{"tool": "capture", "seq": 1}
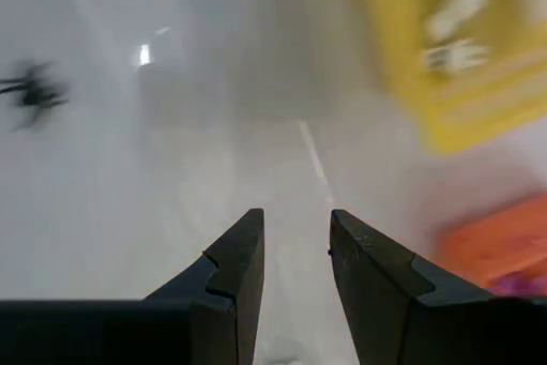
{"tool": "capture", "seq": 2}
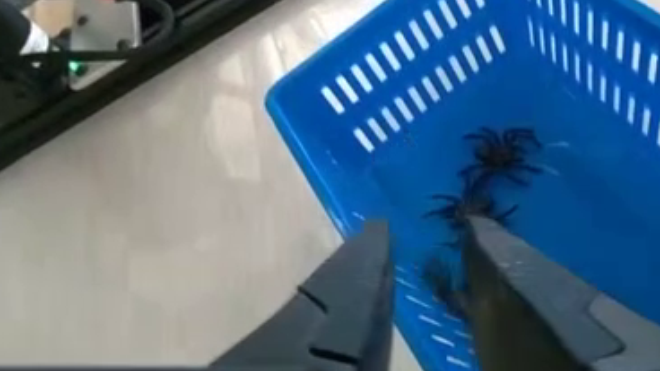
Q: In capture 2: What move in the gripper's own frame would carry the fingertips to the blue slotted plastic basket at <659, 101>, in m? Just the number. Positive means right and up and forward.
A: 0.077, 0.006, 0.087
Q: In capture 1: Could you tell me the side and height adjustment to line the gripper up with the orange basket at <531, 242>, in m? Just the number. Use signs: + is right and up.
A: 0.134, -0.048
